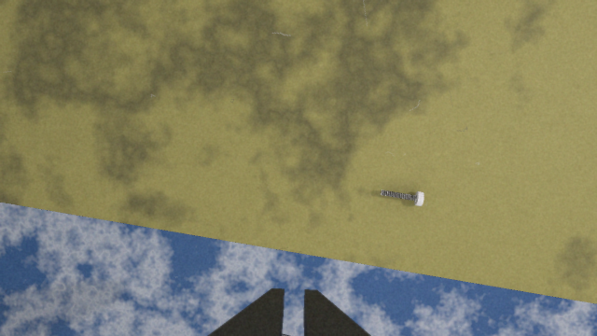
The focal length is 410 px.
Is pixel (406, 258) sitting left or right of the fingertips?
Right
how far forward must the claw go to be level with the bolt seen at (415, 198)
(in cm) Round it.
8 cm
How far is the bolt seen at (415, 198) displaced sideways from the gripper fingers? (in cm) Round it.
Right: 6 cm
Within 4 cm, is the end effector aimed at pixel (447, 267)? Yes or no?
No
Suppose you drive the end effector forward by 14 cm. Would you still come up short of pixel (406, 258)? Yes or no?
No
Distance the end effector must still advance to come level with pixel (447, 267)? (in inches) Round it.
3 in
